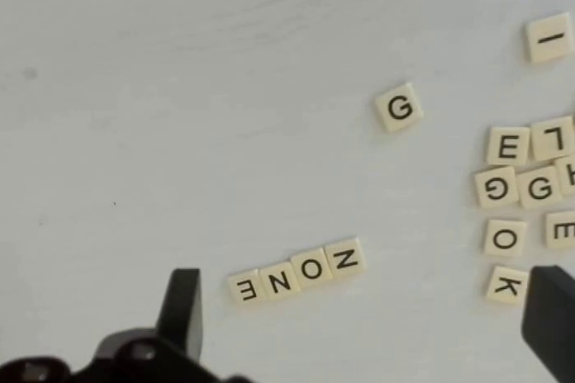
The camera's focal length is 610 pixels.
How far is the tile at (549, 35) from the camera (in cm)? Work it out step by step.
Real size ~ 1.8 cm
Edge pixels: (545, 18), (555, 57)
Size in pixels = sqrt((555 - 545)**2 + (57 - 18)**2) = 40 px
Depth = focal length * real size / size in pixels = 610 * 1.8 / 40 = 27.4 cm
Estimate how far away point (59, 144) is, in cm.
32.3
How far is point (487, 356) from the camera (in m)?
0.337
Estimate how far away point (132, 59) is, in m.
0.304
